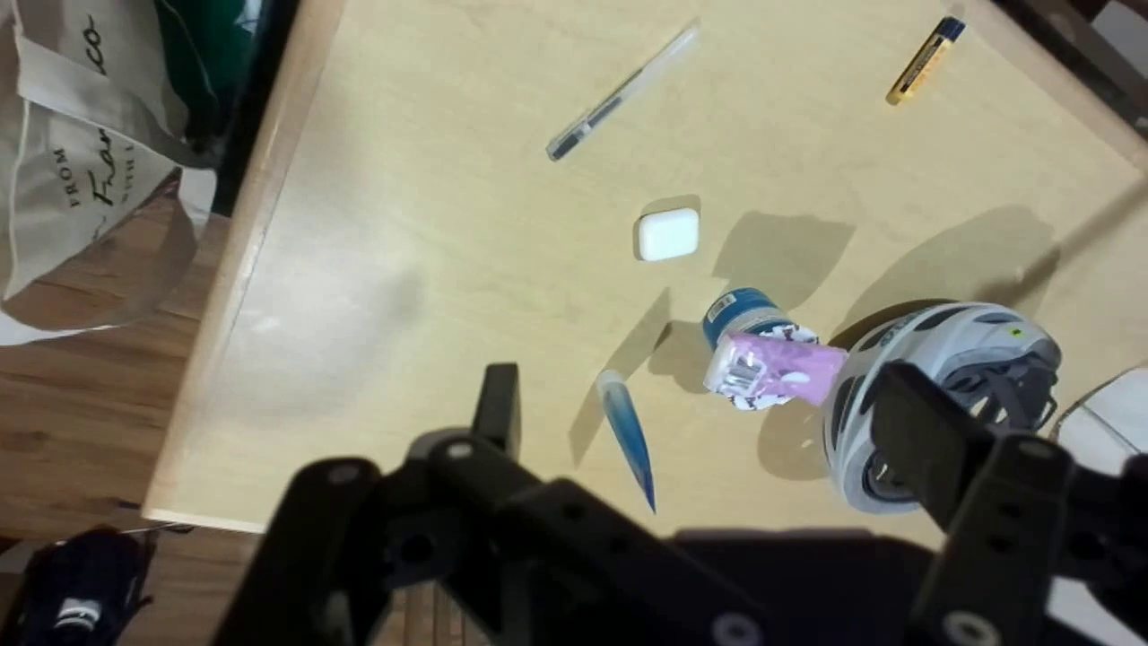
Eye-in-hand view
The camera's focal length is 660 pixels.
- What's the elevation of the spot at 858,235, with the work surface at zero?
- 0.0 cm
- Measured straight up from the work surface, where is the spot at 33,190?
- 3.5 cm
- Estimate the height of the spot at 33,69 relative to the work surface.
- 4.4 cm
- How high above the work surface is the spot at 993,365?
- 12.5 cm
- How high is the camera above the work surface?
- 49.1 cm
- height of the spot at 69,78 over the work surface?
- 4.2 cm
